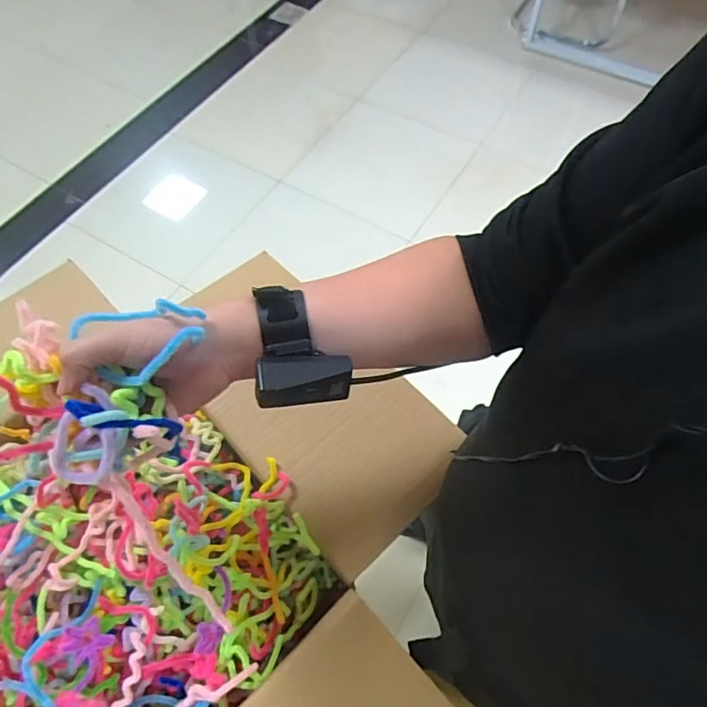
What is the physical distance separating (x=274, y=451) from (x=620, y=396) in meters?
0.413

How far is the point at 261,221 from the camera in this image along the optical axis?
2278 millimetres

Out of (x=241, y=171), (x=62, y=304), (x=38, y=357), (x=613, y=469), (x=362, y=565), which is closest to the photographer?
(x=613, y=469)

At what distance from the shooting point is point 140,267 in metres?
2.127

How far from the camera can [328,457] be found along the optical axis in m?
0.570

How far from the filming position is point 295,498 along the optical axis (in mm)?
549

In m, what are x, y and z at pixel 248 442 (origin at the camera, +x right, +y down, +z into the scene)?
(-0.120, 0.101, 0.587)

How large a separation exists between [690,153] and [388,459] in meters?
0.427

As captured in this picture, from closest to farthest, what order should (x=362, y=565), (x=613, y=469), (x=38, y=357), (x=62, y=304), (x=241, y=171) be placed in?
(x=613, y=469)
(x=38, y=357)
(x=362, y=565)
(x=62, y=304)
(x=241, y=171)

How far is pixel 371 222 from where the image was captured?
2457 millimetres

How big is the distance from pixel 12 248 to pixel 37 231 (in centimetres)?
12.6

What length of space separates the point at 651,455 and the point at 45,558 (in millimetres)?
585

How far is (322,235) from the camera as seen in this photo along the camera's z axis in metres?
2.447

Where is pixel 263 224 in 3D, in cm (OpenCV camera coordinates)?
(-40.2, -57.7, 228.7)

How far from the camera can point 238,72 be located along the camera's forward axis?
247.7 centimetres

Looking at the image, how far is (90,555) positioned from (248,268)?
38.9 cm

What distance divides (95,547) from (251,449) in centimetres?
18.6

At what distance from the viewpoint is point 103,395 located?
0.335 metres

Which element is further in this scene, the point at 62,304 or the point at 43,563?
the point at 62,304

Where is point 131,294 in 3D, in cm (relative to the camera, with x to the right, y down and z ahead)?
(-92.8, -24.7, 214.0)

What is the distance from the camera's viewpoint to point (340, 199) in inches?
94.55

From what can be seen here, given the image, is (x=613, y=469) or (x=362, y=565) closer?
(x=613, y=469)

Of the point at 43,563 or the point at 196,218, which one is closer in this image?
the point at 43,563
